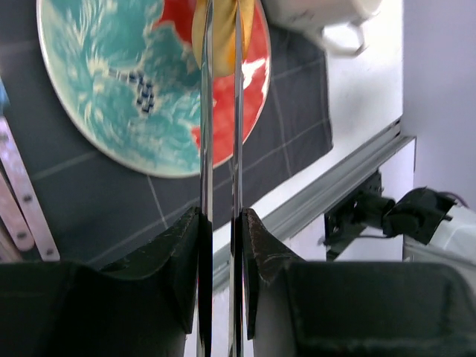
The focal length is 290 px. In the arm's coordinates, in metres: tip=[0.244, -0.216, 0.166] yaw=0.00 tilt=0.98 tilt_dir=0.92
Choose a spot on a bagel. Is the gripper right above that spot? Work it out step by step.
Bagel: at (223, 30)
Spot straight below the gripper: (115, 180)
Error right in the image ~ 0.048 m
Error up in the image ~ 0.112 m
Image right, in the arm's axes = (cos(yaw), sin(yaw)) = (cos(0.00), sin(0.00)) = (1.000, 0.000)
Image up, in the arm's axes = (-sin(yaw), cos(yaw)) = (0.000, 1.000)
Move = error right * image right + error up * image up = 0.048 * (1.000, 0.000) + 0.112 * (0.000, 1.000) = (0.048, 0.112) m
Goal = tip + move = (0.244, -0.216) + (0.048, 0.112) = (0.292, -0.104) m
Length of the move = sqrt(0.048**2 + 0.112**2) = 0.122 m
Lined up (within 0.02 m)? 0.122 >= 0.02, so no
